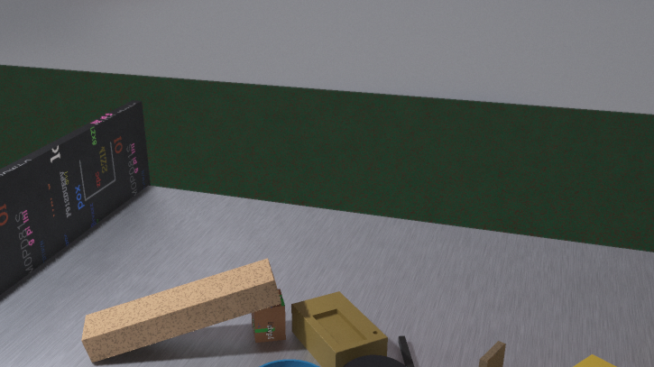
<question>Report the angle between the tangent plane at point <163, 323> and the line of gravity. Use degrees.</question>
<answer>0</answer>
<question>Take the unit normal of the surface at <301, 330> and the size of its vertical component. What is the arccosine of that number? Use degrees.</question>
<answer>90</answer>
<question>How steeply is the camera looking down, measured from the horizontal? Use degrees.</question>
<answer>23</answer>
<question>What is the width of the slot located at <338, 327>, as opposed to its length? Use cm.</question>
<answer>3.6</answer>
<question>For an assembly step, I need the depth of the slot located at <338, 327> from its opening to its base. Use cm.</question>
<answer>0.6</answer>
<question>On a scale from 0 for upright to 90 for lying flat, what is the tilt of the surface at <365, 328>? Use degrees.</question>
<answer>89</answer>
